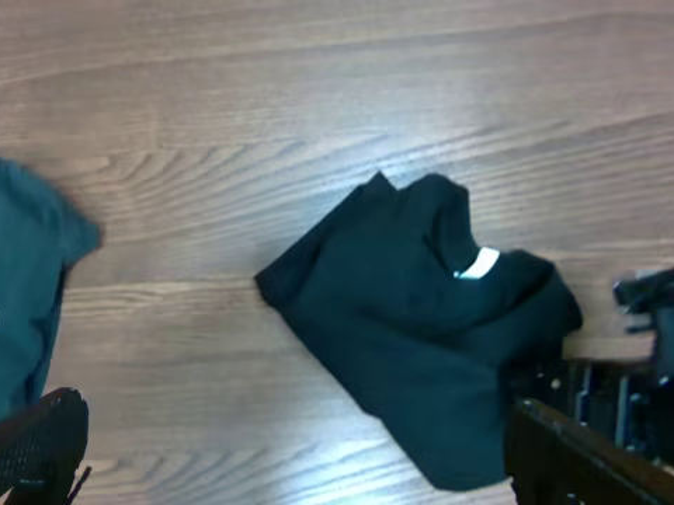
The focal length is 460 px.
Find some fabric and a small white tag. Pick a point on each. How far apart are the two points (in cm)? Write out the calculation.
Fabric: at (417, 334), depth ≈ 39.4 cm
Small white tag: at (480, 267), depth ≈ 39.6 cm
Difference in the image plane ≈ 8.0 cm
Depth difference = 39.6 − 39.4 = 0.2 cm
Straight-line distance = √(difference in the image plane² + depth difference²) = √(8.0² + 0.2²) = 8.0 cm
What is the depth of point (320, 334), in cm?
40.2
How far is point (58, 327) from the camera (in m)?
0.426
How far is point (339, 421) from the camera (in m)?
0.422
